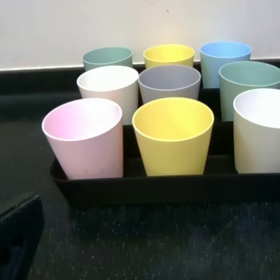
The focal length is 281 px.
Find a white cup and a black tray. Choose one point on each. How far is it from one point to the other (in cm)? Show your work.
White cup: pixel (272, 129), depth ~ 23.9 cm
Black tray: pixel (185, 188), depth ~ 26.6 cm
Offset in the image plane ~ 9.2 cm
Depth offset = 26.6 - 23.9 = 2.7 cm
Straight-line distance = sqrt(offset in the image plane**2 + depth offset**2) = sqrt(9.2**2 + 2.7**2) = 9.6 cm
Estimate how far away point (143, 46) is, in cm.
46.9
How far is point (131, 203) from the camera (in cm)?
28.0
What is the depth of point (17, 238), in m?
0.09
